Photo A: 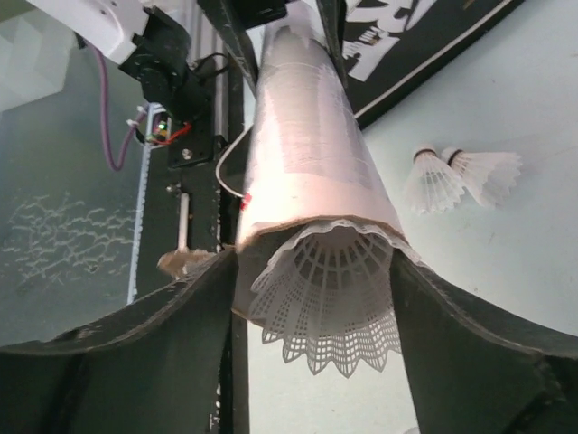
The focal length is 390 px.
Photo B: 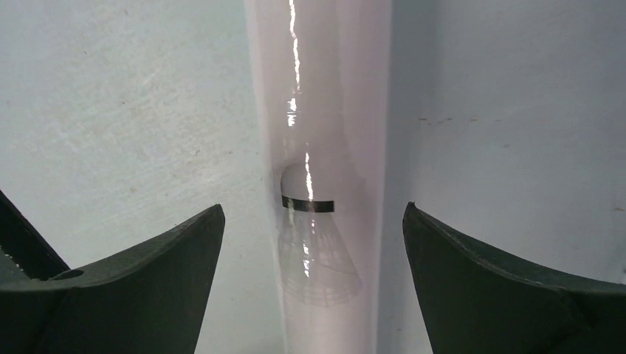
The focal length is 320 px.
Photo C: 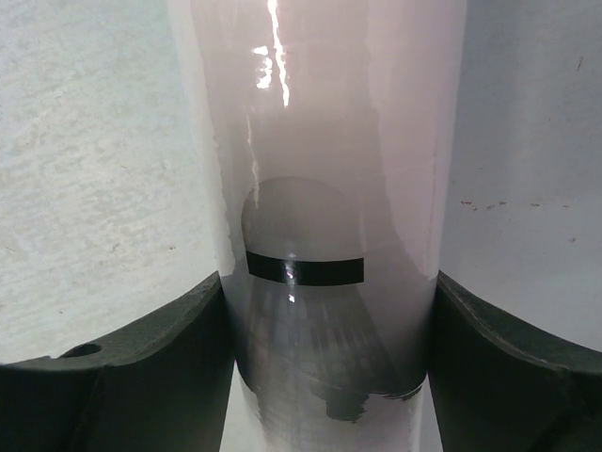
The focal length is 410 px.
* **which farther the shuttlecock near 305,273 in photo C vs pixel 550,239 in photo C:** pixel 550,239 in photo C
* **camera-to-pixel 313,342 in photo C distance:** 9.7 cm
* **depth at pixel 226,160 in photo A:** 52.0 cm
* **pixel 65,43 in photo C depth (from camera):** 13.6 cm
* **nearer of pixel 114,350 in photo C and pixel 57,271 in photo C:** pixel 114,350 in photo C
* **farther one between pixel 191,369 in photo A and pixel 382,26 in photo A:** pixel 382,26 in photo A
